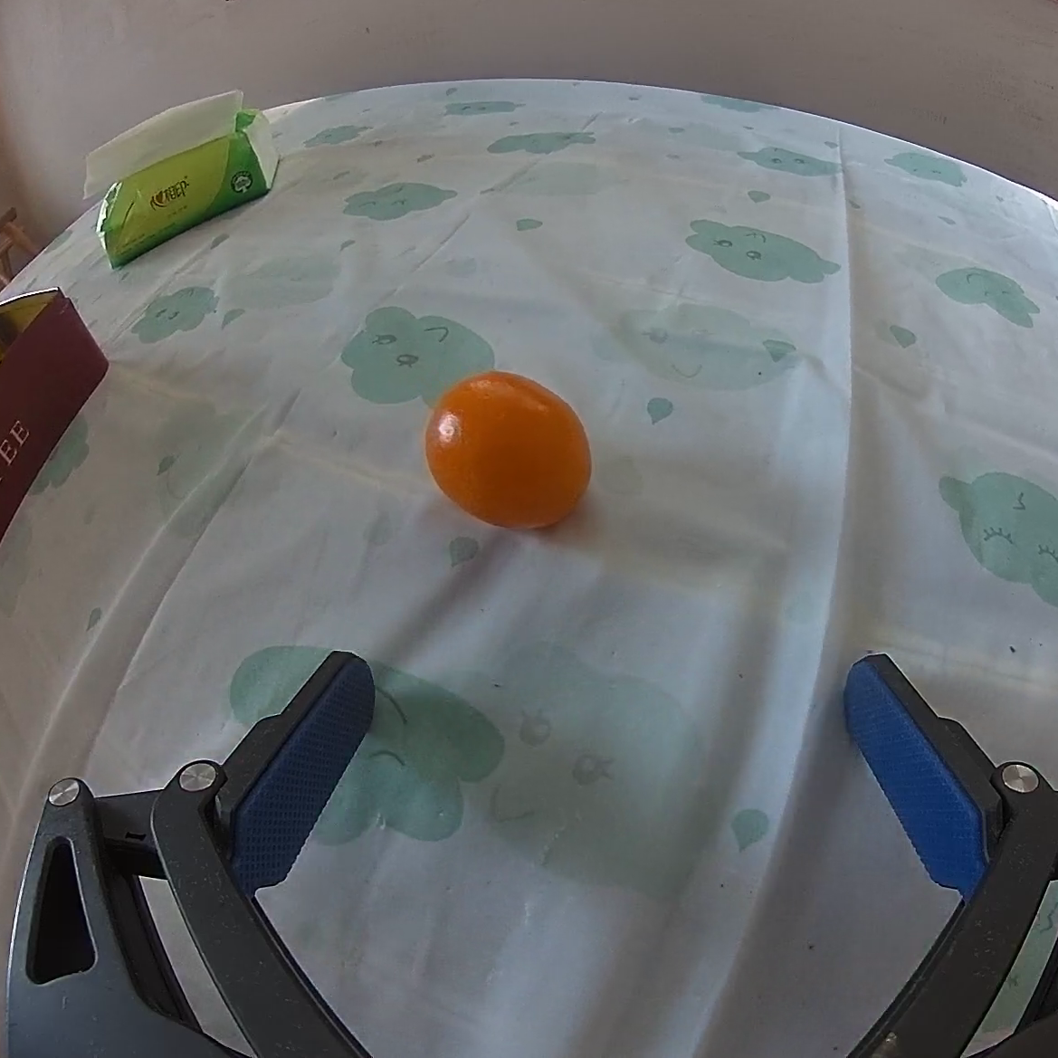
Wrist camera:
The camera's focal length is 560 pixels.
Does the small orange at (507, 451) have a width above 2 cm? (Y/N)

Y.

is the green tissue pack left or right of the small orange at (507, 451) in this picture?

Left.

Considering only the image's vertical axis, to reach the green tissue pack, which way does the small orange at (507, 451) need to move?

Up.

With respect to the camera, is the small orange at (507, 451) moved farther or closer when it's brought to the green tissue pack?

Farther.

